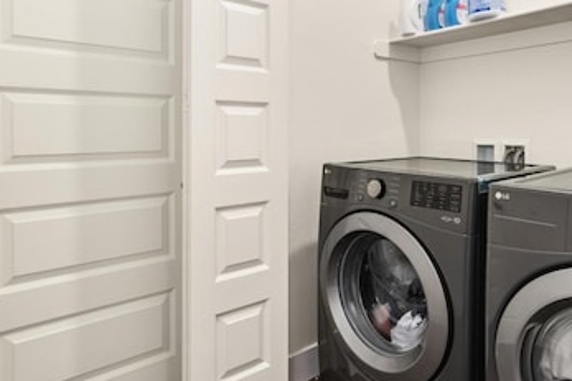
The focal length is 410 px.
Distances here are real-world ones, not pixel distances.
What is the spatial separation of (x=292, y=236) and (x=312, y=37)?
2.75ft

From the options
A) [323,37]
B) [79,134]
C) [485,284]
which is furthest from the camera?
[323,37]

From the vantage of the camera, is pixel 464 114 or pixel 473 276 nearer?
pixel 473 276

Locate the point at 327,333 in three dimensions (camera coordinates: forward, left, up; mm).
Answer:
(1614, -169, -516)

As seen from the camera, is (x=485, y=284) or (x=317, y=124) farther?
(x=317, y=124)

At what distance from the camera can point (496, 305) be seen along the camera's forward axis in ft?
3.40

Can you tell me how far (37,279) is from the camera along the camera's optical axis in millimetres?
1345

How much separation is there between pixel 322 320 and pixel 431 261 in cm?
59

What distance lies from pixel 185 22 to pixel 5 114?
55cm

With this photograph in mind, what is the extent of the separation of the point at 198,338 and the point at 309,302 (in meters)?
0.58

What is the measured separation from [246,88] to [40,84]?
0.59 m

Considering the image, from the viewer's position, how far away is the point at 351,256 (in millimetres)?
1558

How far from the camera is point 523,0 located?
1.54 metres

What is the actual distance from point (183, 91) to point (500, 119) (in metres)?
1.32

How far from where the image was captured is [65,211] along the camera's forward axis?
135cm

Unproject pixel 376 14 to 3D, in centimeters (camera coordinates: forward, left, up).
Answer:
(183, -44, 85)

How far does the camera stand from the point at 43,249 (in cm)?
133

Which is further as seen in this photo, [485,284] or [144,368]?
[144,368]

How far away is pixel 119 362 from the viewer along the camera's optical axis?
1517mm

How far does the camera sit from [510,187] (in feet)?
3.30

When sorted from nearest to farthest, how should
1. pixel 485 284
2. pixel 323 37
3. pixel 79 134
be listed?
pixel 485 284 < pixel 79 134 < pixel 323 37

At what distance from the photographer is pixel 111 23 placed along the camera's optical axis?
1329mm

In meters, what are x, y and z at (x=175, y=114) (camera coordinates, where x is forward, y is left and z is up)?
(1.48, 0.38, 0.28)
